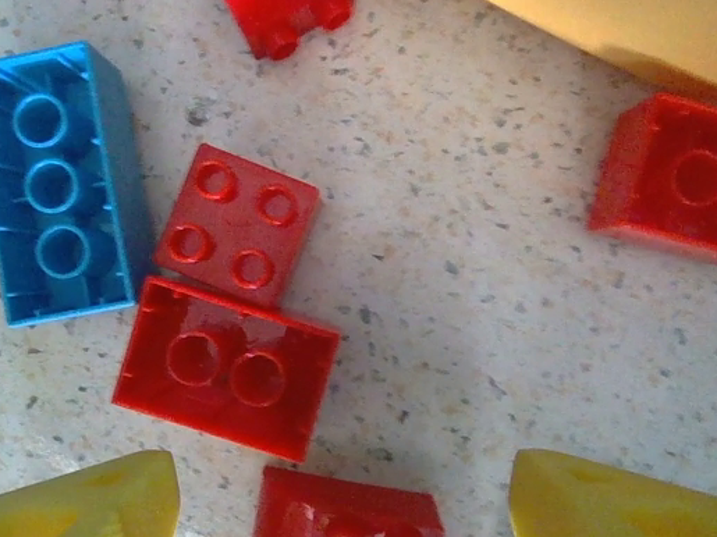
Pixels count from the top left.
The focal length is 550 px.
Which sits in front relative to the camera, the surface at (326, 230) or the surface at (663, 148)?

The surface at (663, 148) is closer to the camera.

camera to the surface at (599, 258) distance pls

14.9 centimetres.

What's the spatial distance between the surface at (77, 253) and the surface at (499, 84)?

Around 11.9 centimetres, point to point.

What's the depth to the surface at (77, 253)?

That's 13.3 centimetres.

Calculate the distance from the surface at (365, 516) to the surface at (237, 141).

approx 10.3 centimetres

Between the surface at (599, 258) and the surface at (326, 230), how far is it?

It's about 7.4 centimetres.

